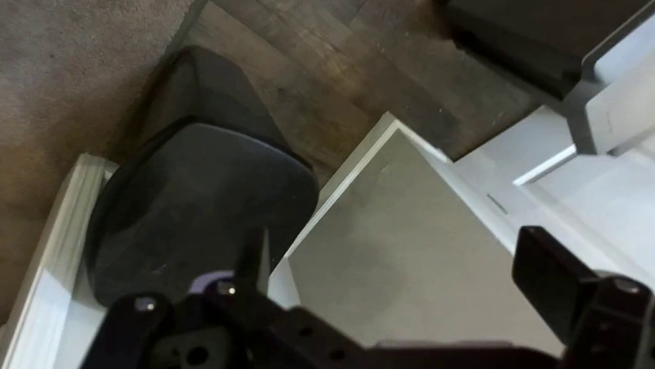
camera range to the spot at (64, 132): 1.15 metres
straight-line distance the spot at (17, 267) to the spot at (443, 164): 1.27 metres
the spot at (443, 164) depth from viewpoint: 1.31 metres
Distance (the spot at (409, 25), the spot at (64, 132)): 0.94 metres
